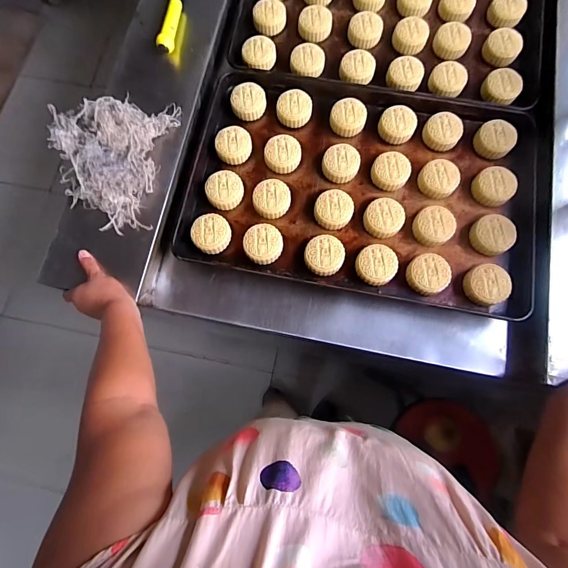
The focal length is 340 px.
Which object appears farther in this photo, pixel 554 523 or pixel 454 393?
pixel 454 393

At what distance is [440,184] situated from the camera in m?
0.599

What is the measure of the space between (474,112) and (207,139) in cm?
50.0

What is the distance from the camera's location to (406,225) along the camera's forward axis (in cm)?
60.7

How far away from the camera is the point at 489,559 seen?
0.803 ft

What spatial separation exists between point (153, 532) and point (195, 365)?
1189mm

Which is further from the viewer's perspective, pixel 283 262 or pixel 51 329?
pixel 51 329

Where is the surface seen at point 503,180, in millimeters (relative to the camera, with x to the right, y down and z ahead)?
(381, -180, 593)

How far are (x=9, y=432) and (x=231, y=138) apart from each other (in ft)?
5.833

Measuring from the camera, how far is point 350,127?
25.02 inches

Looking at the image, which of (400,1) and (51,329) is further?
(51,329)

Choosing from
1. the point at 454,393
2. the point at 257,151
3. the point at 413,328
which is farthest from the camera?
the point at 454,393

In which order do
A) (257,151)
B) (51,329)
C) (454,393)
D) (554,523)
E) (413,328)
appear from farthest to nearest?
1. (51,329)
2. (454,393)
3. (257,151)
4. (413,328)
5. (554,523)

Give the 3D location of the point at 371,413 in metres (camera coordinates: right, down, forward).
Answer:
(0.341, 0.505, 1.329)

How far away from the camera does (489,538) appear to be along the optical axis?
10.25 inches

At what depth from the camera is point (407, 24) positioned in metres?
0.671

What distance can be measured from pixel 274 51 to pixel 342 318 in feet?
1.775

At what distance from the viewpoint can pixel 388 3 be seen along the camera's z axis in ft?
2.318

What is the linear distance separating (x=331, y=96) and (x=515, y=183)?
1.206ft

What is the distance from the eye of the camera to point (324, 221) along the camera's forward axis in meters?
0.590

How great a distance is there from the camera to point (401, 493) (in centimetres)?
30.0

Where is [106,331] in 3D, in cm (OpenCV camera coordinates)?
(-24.5, 6.5, 47.1)

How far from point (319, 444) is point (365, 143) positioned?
54.2cm
